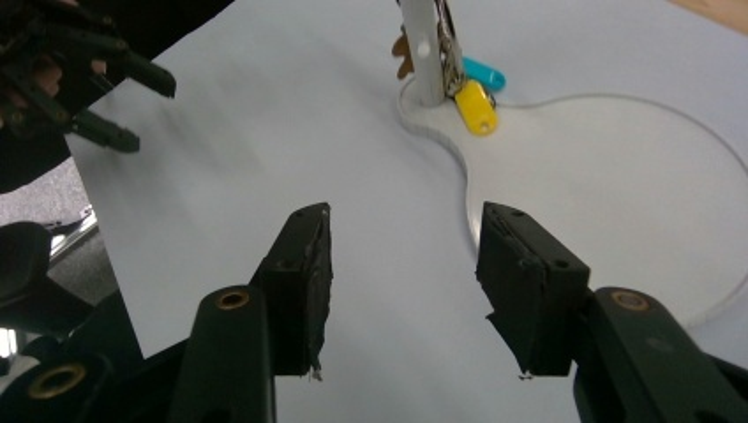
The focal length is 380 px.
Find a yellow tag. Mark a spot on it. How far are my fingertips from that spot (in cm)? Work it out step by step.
Where the fingertips would meet: at (403, 233), depth: about 11.2 cm
Yellow tag: at (473, 101), depth: about 28.7 cm
Ahead = object depth - fingertip depth = 28.7 - 11.2 = 17.5 cm
Right of the fingertips: about 6.6 cm
Down from the fingertips: about -8.9 cm
Straight-line distance = sqrt(ahead^2 + right^2 + down^2) = sqrt(17.5^2 + 6.6^2 + (-8.9)^2) = 20.7 cm
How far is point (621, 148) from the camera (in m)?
0.261
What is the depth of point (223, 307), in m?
0.067
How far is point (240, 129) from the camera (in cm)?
37.0
